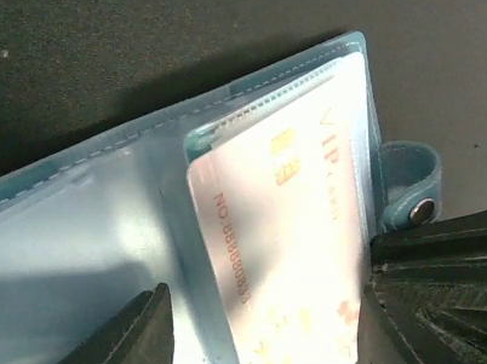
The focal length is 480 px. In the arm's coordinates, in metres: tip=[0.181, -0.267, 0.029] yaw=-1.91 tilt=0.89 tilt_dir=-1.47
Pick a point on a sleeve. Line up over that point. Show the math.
Sleeve: pixel (56, 234)
Spot straight below the gripper: (239, 305)
Offset right in the picture ≈ -0.032 m
Offset up in the picture ≈ 0.019 m
Picture right, in the arm's axes = (cos(yaw), sin(yaw)) = (cos(-1.91), sin(-1.91)) = (-0.333, -0.943)
Picture up, in the arm's axes = (-sin(yaw), cos(yaw)) = (0.943, -0.333)
Move = offset right * picture right + offset up * picture up = -0.032 * (-0.333, -0.943) + 0.019 * (0.943, -0.333) = (0.029, 0.024) m
Goal = tip + move = (0.181, -0.267) + (0.029, 0.024) = (0.210, -0.243) m
Length of the move = sqrt(0.029^2 + 0.024^2) = 0.038 m
Already lined up (within 0.02 m)? 0.038 >= 0.02, so no
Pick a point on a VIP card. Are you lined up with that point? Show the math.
VIP card: pixel (285, 246)
Spot straight below the gripper: (239, 305)
Offset right in the picture ≈ 0.015 m
Offset up in the picture ≈ 0.009 m
Picture right, in the arm's axes = (cos(yaw), sin(yaw)) = (cos(-1.91), sin(-1.91)) = (-0.333, -0.943)
Picture up, in the arm's axes = (-sin(yaw), cos(yaw)) = (0.943, -0.333)
Move = offset right * picture right + offset up * picture up = 0.015 * (-0.333, -0.943) + 0.009 * (0.943, -0.333) = (0.003, -0.017) m
Goal = tip + move = (0.181, -0.267) + (0.003, -0.017) = (0.184, -0.284) m
Length of the move = sqrt(0.003^2 + (-0.017)^2) = 0.017 m
Lined up (within 0.02 m)? 0.017 < 0.02, so yes
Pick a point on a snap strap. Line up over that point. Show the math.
Snap strap: pixel (410, 188)
Spot straight below the gripper: (239, 305)
Offset right in the picture ≈ 0.070 m
Offset up in the picture ≈ 0.016 m
Picture right, in the arm's axes = (cos(yaw), sin(yaw)) = (cos(-1.91), sin(-1.91)) = (-0.333, -0.943)
Picture up, in the arm's axes = (-sin(yaw), cos(yaw)) = (0.943, -0.333)
Move = offset right * picture right + offset up * picture up = 0.070 * (-0.333, -0.943) + 0.016 * (0.943, -0.333) = (-0.008, -0.071) m
Goal = tip + move = (0.181, -0.267) + (-0.008, -0.071) = (0.173, -0.338) m
Length of the move = sqrt((-0.008)^2 + (-0.071)^2) = 0.071 m
Already lined up (within 0.02 m)? 0.071 >= 0.02, so no
